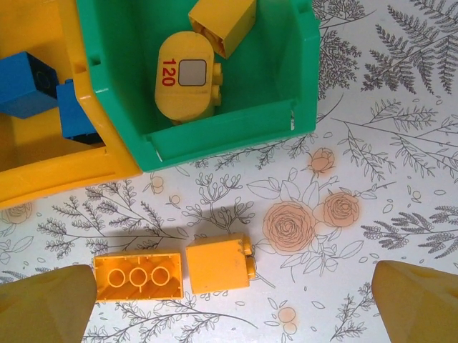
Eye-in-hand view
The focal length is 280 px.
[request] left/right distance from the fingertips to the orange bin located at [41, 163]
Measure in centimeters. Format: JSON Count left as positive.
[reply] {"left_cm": 12.4}
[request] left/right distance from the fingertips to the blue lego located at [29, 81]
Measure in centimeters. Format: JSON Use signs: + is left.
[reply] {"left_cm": 14.4}
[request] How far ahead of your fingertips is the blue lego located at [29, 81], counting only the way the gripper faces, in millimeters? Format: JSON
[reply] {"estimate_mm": 138}
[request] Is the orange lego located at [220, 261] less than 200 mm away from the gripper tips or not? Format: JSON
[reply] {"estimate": true}
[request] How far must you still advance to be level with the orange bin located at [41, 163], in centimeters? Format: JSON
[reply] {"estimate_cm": 9.8}
